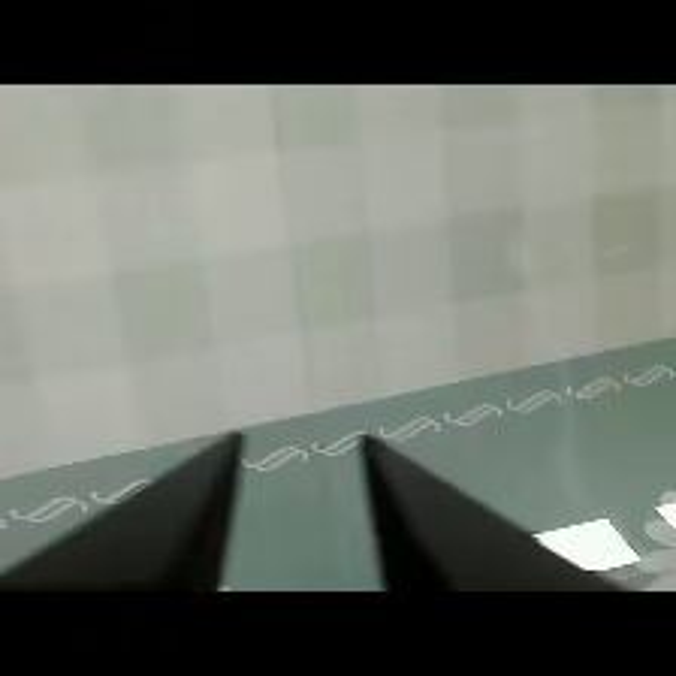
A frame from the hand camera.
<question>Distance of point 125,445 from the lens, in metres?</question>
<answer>0.328 meters</answer>
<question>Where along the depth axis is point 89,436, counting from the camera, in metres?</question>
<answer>0.322 meters</answer>
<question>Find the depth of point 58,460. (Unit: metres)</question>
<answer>0.322 meters</answer>
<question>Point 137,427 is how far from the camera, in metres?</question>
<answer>0.327 meters</answer>
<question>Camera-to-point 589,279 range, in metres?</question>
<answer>0.370 meters</answer>
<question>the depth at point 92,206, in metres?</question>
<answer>0.302 meters</answer>
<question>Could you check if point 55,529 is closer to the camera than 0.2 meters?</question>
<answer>no</answer>
